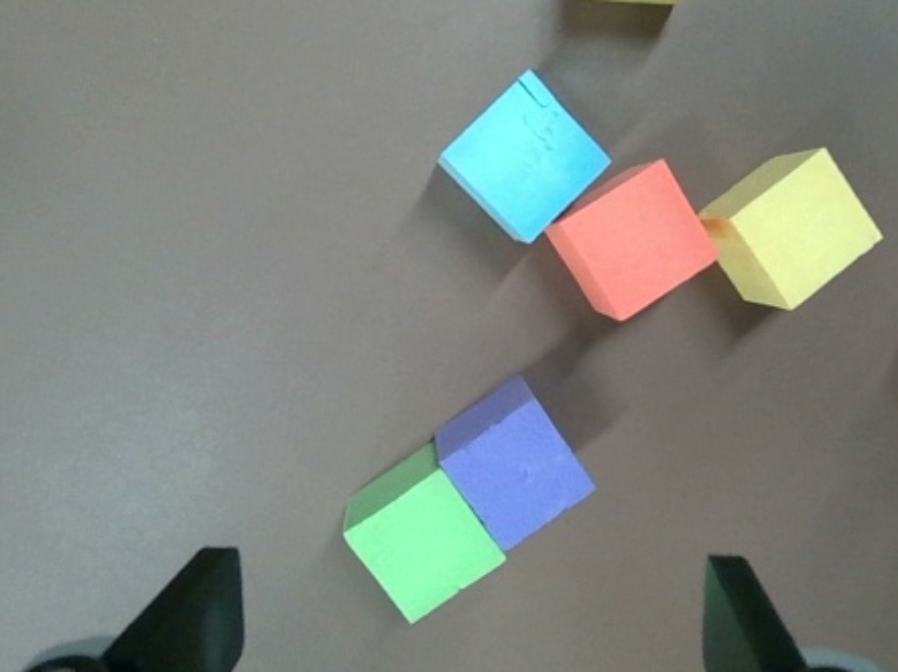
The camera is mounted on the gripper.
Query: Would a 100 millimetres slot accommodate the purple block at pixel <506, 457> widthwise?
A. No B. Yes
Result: B.
